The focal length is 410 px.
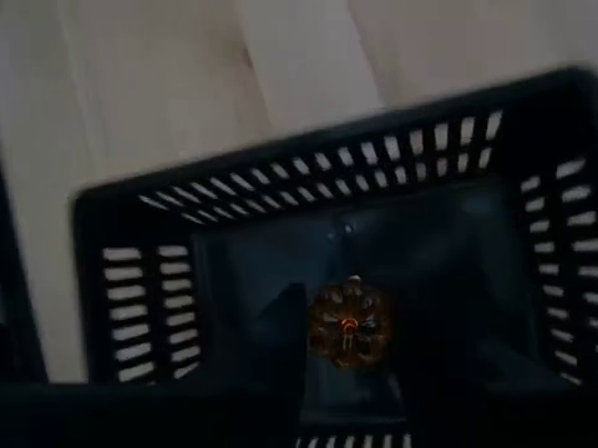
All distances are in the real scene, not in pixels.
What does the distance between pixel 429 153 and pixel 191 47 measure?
0.121 meters

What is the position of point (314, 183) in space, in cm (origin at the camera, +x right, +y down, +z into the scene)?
(0.5, -1.3, 13.3)

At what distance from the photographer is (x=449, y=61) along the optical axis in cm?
14.6

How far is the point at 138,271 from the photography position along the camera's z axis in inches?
5.80

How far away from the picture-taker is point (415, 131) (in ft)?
0.337

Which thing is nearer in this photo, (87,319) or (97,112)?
(87,319)

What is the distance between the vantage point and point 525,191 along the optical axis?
128 mm

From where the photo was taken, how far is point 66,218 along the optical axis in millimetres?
198

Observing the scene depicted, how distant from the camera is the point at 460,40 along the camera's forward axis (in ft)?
0.476

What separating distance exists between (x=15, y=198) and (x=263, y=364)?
0.204m

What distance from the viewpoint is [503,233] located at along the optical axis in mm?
136

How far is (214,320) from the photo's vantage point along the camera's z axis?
6.62 inches

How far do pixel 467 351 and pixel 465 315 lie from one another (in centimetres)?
8.0

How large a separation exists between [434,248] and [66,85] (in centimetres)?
18.9

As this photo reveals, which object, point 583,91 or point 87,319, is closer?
point 583,91

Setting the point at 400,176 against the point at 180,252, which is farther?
the point at 180,252

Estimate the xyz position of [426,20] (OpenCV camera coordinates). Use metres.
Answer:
(0.048, -0.076, 0.149)

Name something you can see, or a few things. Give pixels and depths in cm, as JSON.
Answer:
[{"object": "pumpkin", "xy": [348, 325], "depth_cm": 10.0}]
